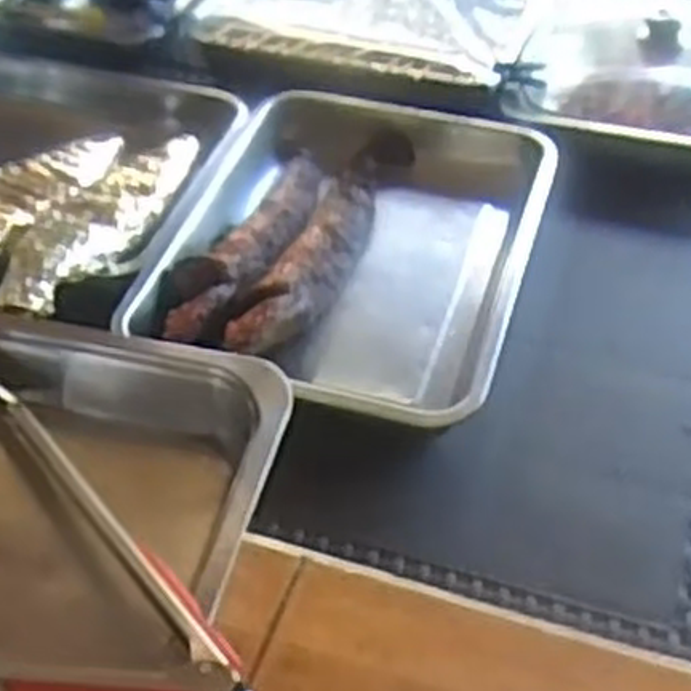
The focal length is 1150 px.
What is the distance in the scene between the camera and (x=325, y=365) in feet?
3.010

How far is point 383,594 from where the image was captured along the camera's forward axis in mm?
653

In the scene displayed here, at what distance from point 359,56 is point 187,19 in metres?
0.187

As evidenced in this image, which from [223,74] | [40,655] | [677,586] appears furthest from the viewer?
[223,74]

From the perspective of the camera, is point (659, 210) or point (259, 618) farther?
point (659, 210)

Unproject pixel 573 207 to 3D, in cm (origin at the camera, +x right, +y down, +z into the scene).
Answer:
(20.4, -12.4, 102.4)

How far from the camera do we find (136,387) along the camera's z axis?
781 mm

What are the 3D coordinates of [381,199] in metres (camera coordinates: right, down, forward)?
(0.033, -0.134, 1.044)

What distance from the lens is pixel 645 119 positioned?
1.134 meters

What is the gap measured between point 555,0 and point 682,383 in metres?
0.521

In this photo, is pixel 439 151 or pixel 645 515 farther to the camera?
pixel 439 151

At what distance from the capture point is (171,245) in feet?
3.127

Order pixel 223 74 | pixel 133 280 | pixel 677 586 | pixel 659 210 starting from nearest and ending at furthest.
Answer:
pixel 677 586, pixel 133 280, pixel 659 210, pixel 223 74

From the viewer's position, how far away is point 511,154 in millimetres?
1070

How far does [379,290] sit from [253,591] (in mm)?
368

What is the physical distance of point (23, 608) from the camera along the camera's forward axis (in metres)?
0.639

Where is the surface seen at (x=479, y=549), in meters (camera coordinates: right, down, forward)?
(0.090, 0.137, 0.786)

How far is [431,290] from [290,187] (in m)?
0.172

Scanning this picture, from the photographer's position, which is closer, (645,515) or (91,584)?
(91,584)

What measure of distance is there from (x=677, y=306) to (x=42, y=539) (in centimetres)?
54.9

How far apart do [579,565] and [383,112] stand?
20.25 inches

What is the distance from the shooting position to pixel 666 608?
0.751m

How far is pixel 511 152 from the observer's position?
1.071 m
